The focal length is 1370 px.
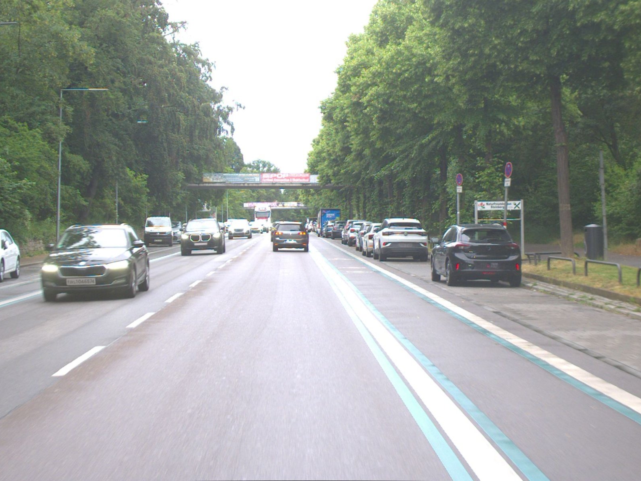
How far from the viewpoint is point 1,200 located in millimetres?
52702

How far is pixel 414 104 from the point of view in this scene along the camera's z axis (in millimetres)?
56700

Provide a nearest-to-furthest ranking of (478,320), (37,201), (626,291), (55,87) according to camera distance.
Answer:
(478,320), (626,291), (37,201), (55,87)

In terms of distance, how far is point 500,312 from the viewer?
76.5 feet

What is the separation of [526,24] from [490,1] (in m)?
3.28

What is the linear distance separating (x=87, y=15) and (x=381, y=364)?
206 ft

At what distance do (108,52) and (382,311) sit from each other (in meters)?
46.5

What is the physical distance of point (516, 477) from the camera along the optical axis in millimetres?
8297

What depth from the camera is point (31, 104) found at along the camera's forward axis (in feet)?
207

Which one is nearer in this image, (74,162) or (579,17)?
(579,17)

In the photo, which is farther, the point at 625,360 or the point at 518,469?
the point at 625,360

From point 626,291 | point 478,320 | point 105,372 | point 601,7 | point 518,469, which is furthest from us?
point 601,7

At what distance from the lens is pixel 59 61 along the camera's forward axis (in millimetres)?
64638

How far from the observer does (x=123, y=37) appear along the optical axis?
252 ft

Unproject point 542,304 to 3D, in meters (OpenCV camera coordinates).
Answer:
(4.16, 1.18, 25.85)

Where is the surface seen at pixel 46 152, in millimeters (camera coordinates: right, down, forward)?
(-11446, -3663, 57141)

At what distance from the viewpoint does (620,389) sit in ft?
41.9

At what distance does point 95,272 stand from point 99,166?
161 ft

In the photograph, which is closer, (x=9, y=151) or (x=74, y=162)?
(x=9, y=151)

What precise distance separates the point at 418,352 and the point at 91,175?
60.9 m

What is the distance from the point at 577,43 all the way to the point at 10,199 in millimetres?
26729

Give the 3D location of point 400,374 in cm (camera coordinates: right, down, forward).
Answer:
(79, 133, 1368)

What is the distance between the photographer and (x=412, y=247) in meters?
51.3
